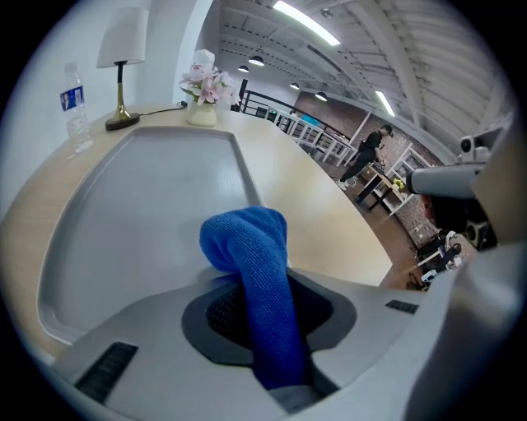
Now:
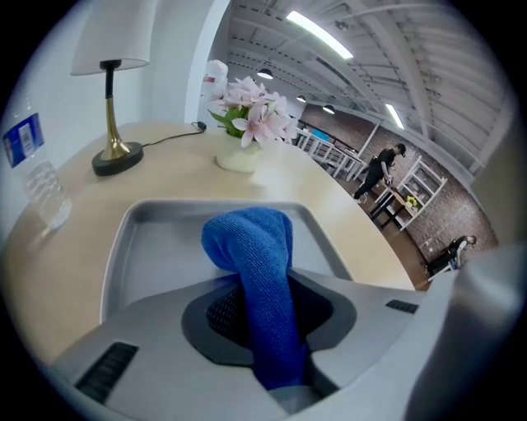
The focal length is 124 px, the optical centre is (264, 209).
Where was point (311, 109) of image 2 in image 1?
[305, 97]
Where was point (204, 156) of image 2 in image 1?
[180, 119]
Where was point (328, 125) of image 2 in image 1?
[322, 112]
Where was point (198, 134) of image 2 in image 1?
[180, 109]
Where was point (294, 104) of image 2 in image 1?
[287, 91]
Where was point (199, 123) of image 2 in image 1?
[182, 102]
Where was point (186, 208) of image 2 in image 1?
[160, 131]
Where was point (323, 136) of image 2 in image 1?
[313, 121]
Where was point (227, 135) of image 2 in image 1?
[193, 102]
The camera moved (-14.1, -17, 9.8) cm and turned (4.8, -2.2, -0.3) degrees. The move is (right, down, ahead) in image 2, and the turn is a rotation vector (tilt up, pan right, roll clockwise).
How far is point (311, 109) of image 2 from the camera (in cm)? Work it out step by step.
In image 1: (305, 97)
Lens distortion: too large to triangulate
Depth by eye ~ 502.7 cm
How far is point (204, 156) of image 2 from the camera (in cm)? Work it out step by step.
In image 1: (180, 119)
Lens distortion: too large to triangulate
Depth by eye ~ 29.4 cm
